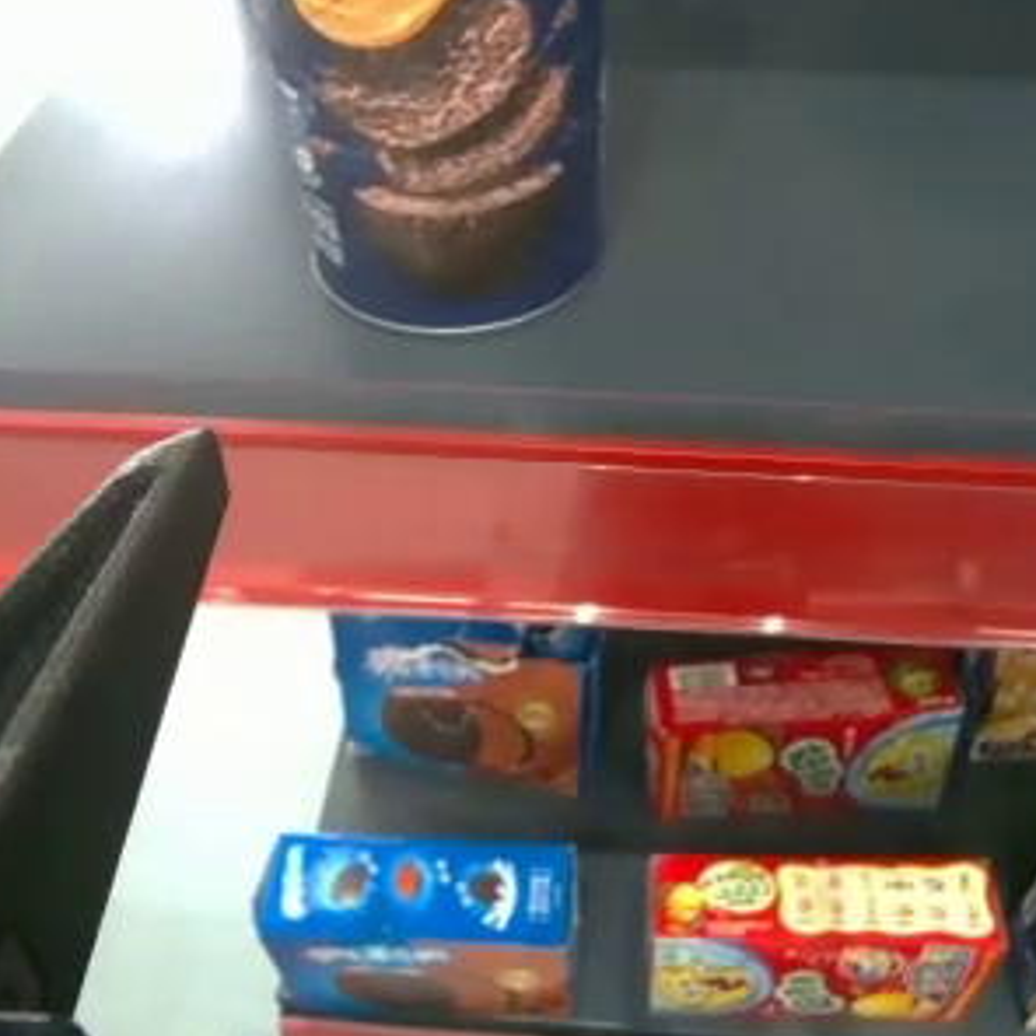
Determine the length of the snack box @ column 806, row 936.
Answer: roughly 14.6 centimetres
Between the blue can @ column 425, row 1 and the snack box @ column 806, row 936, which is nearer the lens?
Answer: the blue can
